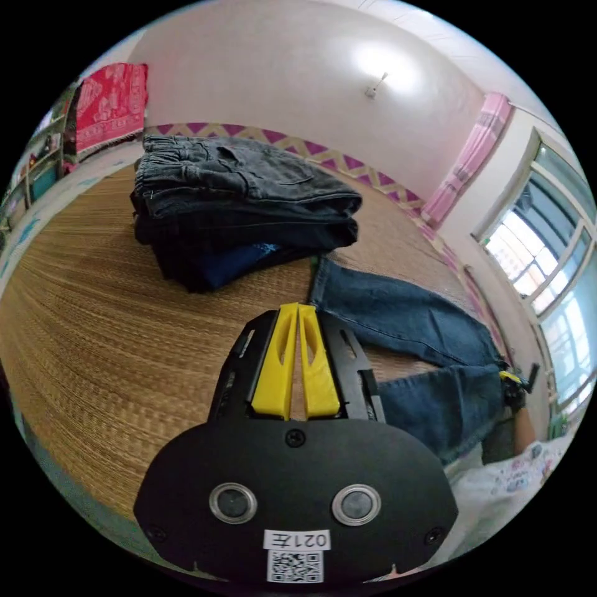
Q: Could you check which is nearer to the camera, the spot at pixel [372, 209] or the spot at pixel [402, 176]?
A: the spot at pixel [372, 209]
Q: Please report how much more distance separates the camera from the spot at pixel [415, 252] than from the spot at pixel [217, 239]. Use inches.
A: 21.9 in
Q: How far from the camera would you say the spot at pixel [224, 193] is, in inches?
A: 6.8 in
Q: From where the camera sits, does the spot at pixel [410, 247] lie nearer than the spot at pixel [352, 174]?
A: yes
